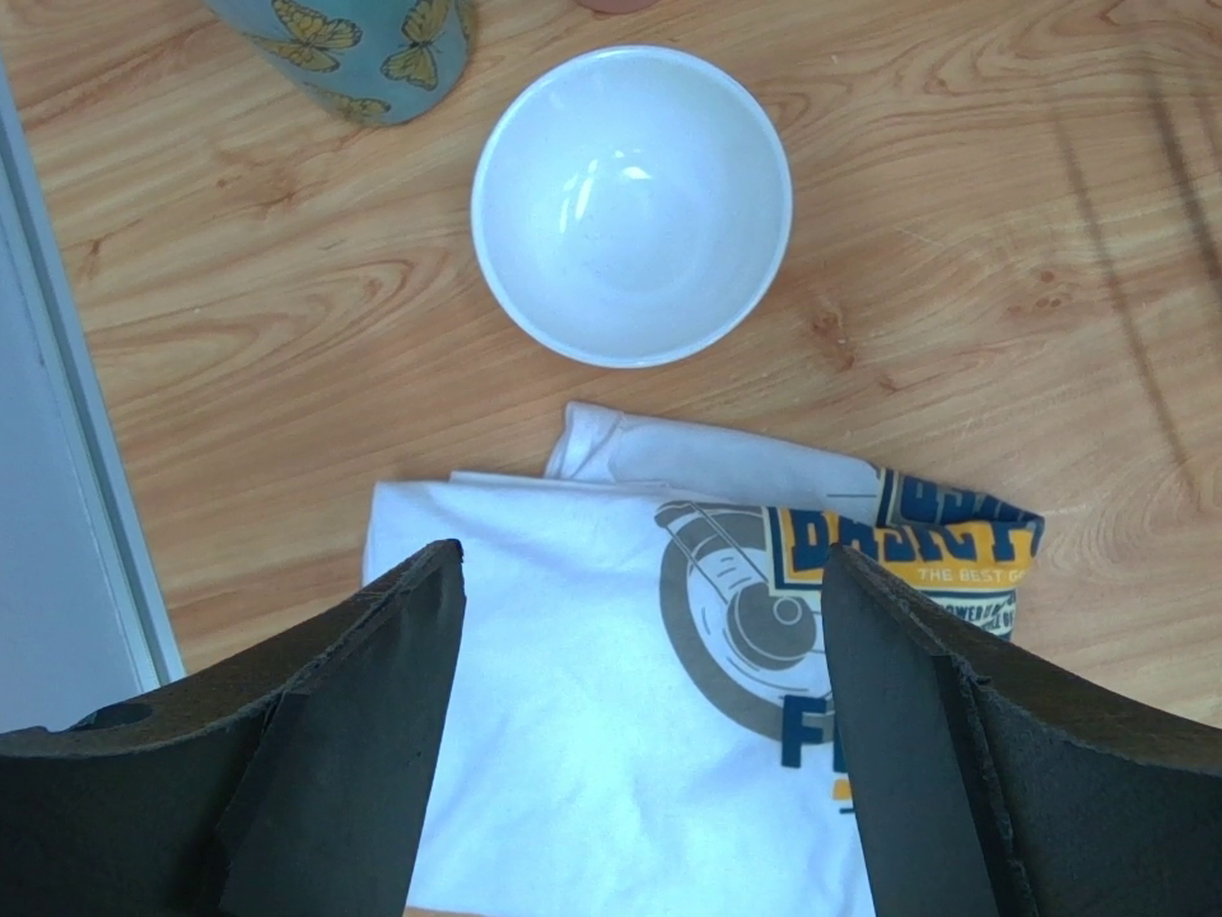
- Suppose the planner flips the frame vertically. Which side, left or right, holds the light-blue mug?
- left
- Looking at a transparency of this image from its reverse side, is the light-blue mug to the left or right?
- right
